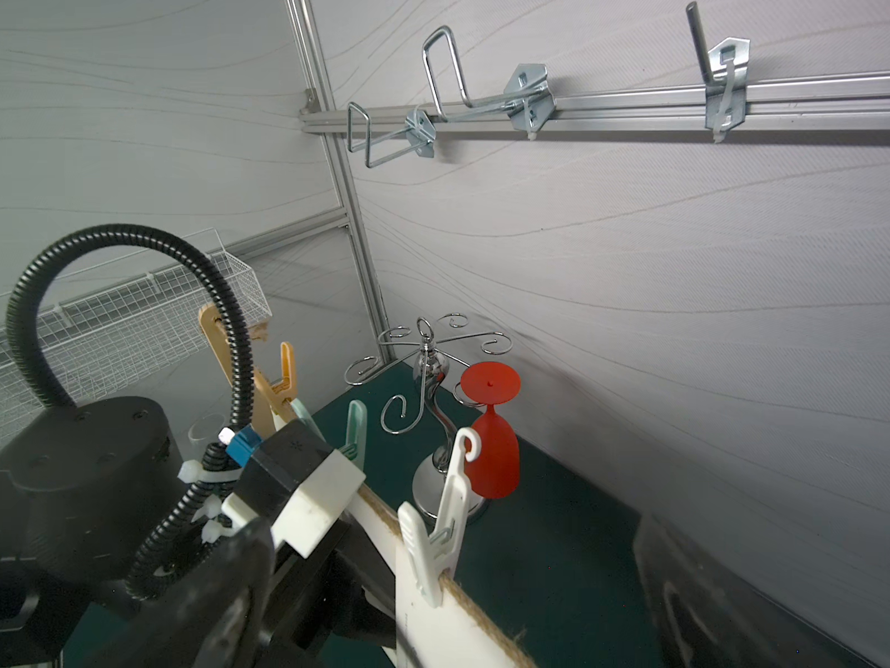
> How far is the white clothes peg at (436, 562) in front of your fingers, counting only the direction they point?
Around 1.7 in.
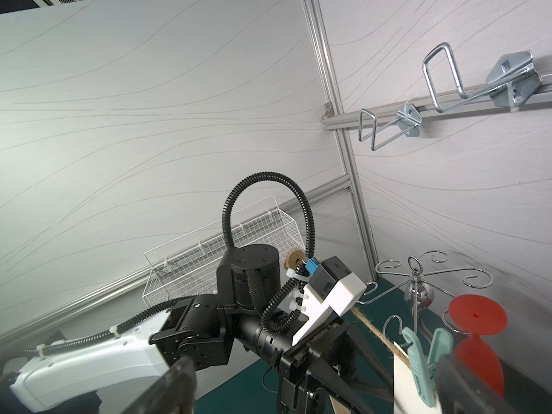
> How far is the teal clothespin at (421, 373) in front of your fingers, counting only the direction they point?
Around 2.5 in.
